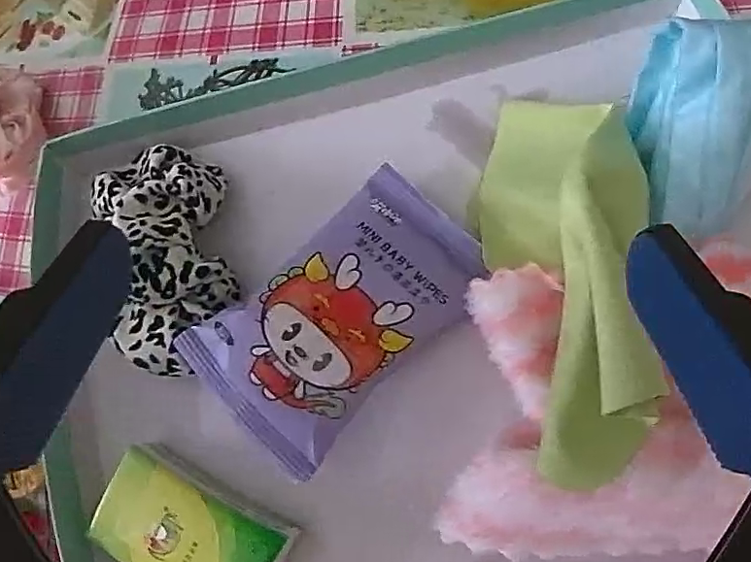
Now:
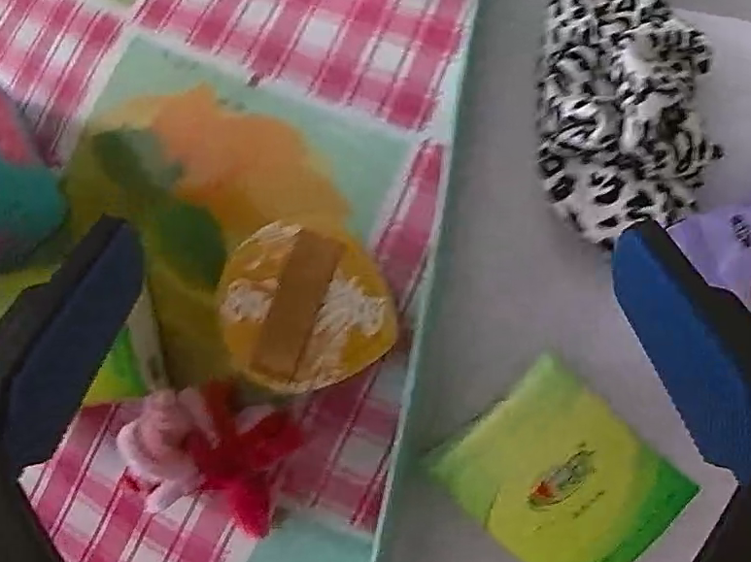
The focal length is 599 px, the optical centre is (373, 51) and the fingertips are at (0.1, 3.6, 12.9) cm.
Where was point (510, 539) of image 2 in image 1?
out of view
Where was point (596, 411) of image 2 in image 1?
[167, 484]
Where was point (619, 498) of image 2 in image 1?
[212, 549]
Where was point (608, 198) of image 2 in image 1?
[137, 327]
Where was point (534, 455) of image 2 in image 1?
[139, 519]
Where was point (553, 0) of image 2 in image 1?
[92, 183]
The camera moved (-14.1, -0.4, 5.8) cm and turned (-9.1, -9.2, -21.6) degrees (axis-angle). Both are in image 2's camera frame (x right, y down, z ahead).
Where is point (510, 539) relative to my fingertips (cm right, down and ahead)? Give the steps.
In image 1: out of view, so can't triangulate
Estimated depth ~ 11.2 cm
Right of the camera ~ 3.5 cm
Down from the camera ~ 12.5 cm
From the fingertips = (right, down, depth) - fingertips = (3.5, 12.5, 11.2) - (0.1, 3.6, 12.9) = (3.4, 8.9, -1.7) cm
Is that point where the fingertips would close? no
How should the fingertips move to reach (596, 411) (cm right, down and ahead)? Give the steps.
In image 1: (167, 484)
Lens distortion: too large to triangulate
Estimated depth ~ 12.4 cm
Right of the camera ~ 5.6 cm
Down from the camera ~ 9.1 cm
From the fingertips = (right, down, depth) - fingertips = (5.6, 9.1, 12.4) - (0.1, 3.6, 12.9) = (5.5, 5.5, -0.5) cm
Is that point where the fingertips would close? no
